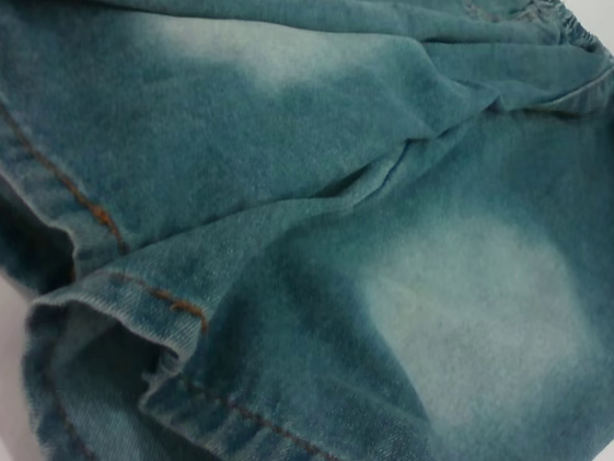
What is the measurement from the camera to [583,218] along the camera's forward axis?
0.400m

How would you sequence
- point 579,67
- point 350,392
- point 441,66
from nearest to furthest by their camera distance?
1. point 350,392
2. point 441,66
3. point 579,67

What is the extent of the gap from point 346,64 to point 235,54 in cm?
6.4

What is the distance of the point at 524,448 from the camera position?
0.269m

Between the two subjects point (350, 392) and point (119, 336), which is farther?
point (350, 392)

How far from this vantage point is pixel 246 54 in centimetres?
27.2

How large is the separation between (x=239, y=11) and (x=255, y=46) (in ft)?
0.054

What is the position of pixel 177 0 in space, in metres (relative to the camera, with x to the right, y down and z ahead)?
(-0.050, -0.089, 0.260)

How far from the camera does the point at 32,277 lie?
20.2 centimetres

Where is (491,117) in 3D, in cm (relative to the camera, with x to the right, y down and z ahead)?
(10.4, -6.4, 37.9)

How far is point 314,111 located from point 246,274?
3.12 inches

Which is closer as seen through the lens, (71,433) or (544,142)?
(71,433)

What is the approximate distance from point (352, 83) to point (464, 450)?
16.2 centimetres

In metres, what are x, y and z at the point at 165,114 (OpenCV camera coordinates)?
(-0.050, -0.041, 0.235)

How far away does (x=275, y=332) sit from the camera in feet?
0.762

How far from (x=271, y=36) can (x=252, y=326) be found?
131 mm

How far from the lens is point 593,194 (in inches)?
16.59

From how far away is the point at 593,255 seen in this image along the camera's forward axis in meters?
0.384

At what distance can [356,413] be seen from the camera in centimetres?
22.7

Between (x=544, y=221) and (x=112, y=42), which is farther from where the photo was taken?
(x=544, y=221)

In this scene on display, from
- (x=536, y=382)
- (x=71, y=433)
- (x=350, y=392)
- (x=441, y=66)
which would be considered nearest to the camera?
(x=71, y=433)

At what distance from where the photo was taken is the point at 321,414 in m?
0.221

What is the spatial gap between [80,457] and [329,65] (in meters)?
0.197
